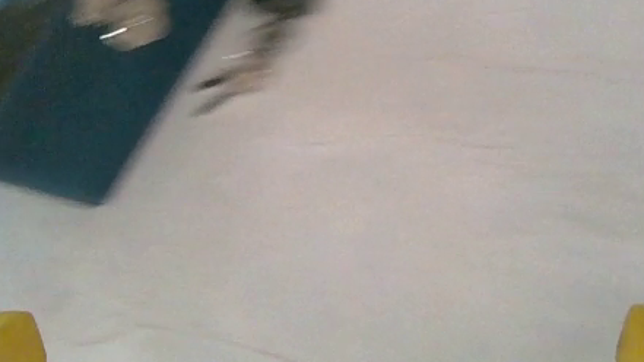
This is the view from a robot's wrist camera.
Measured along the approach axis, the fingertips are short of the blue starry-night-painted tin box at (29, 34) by 13.0 cm.
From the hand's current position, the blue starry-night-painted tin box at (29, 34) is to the left.
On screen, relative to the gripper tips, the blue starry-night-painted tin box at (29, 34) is higher.
